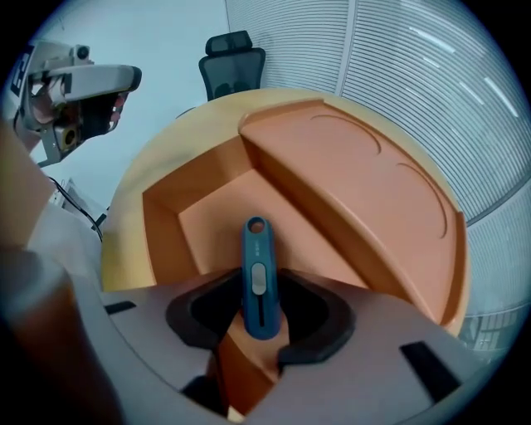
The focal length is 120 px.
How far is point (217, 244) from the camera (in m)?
0.124
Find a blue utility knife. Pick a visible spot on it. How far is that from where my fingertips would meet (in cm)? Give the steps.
Where the fingertips would meet: at (256, 268), depth: about 10.7 cm
Blue utility knife: at (256, 273), depth: about 9.5 cm
Forward = object depth - fingertip depth = 9.5 - 10.7 = -1.2 cm
Right of the fingertips: about 0.1 cm
Down from the fingertips: about -0.1 cm
Straight-line distance = sqrt(forward^2 + right^2 + down^2) = sqrt((-1.2)^2 + 0.1^2 + (-0.1)^2) = 1.2 cm
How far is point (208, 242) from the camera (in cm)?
12.6
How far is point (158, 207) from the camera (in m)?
0.116
